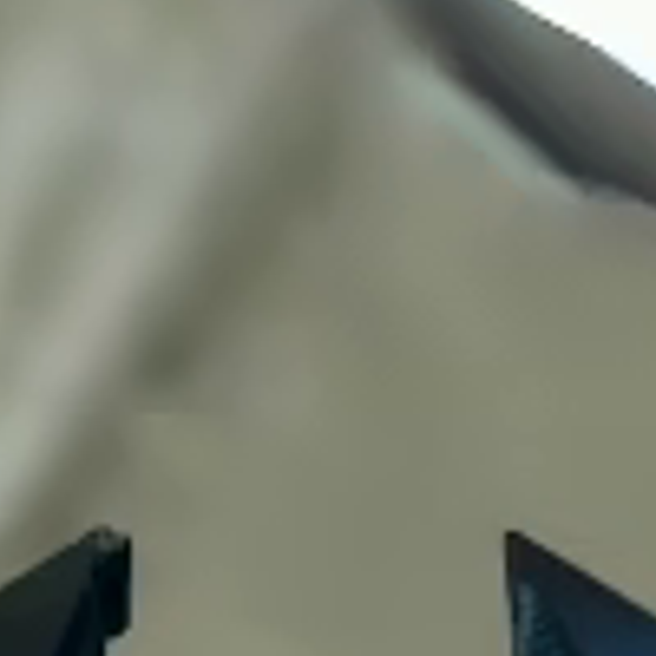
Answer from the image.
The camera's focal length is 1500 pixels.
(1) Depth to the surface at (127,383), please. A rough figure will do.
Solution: That's 27 cm.
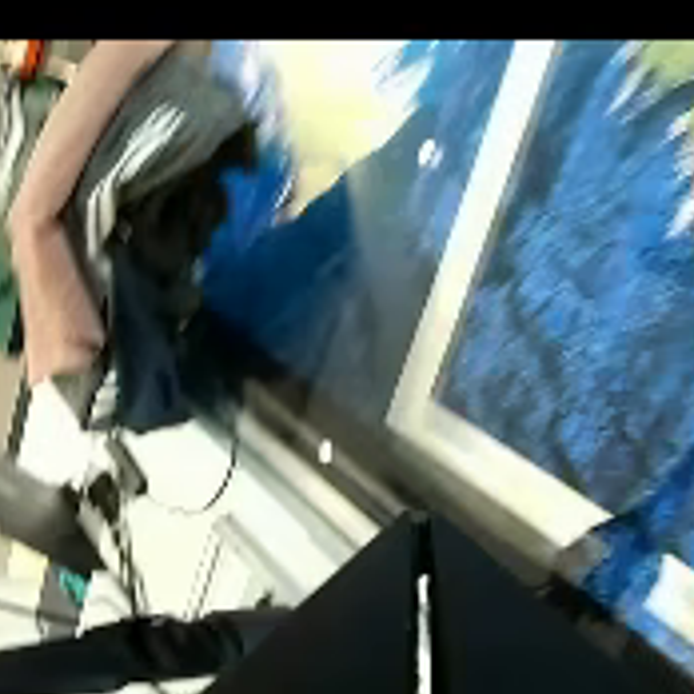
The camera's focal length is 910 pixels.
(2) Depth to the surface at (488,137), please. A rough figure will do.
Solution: That's 69 cm.
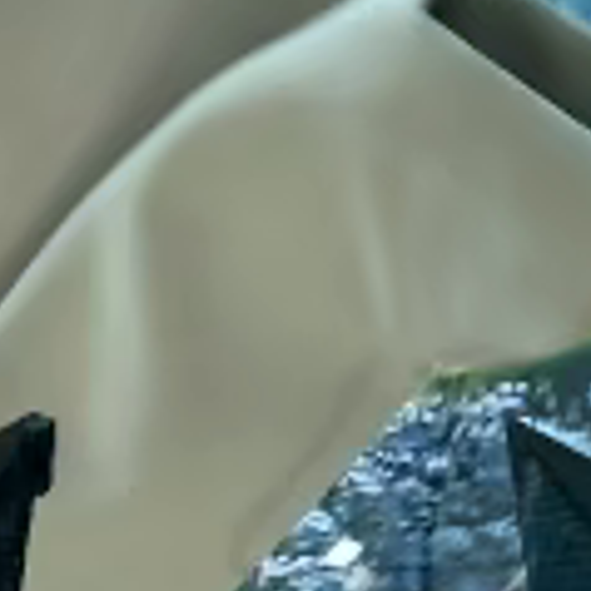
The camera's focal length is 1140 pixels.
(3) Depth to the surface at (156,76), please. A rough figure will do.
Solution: That's 31 cm.
